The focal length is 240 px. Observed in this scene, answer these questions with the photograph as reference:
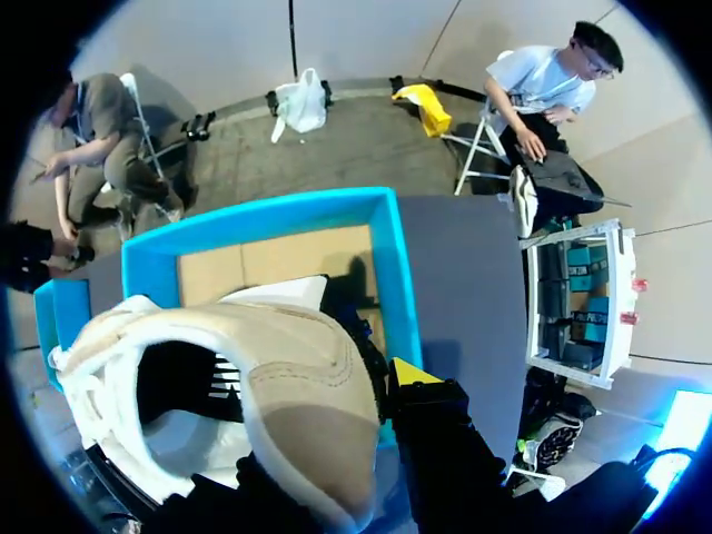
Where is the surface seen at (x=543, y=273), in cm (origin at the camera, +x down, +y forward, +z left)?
(-0.3, 114.4, -103.9)

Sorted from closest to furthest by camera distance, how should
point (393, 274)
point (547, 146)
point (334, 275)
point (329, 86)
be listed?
point (393, 274), point (334, 275), point (547, 146), point (329, 86)

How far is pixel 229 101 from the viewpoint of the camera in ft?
3.118

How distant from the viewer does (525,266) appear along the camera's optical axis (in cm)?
125.7

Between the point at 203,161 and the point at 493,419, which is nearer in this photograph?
the point at 493,419

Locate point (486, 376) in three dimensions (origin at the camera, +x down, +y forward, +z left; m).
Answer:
(0.210, 0.403, -0.234)

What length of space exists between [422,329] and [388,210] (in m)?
0.230

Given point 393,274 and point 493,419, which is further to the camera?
point 493,419

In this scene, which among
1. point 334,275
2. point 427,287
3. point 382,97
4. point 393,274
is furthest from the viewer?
point 382,97

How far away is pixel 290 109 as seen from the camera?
1.028m

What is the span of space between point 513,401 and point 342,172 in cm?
123.6

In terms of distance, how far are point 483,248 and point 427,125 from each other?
121.3cm

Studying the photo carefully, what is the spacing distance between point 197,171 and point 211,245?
1.233 metres

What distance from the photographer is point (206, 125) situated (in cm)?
100.7

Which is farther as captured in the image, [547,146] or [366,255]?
[547,146]

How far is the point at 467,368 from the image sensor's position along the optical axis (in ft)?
1.303

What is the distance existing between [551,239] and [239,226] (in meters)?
1.440

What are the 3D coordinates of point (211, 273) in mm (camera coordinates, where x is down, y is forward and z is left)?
(-1, 325, 266)

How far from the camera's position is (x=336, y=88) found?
1.163 meters

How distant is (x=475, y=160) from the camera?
1.299m

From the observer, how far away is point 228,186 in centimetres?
106.9

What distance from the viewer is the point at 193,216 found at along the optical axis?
1.024 metres

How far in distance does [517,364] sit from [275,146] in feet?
4.796
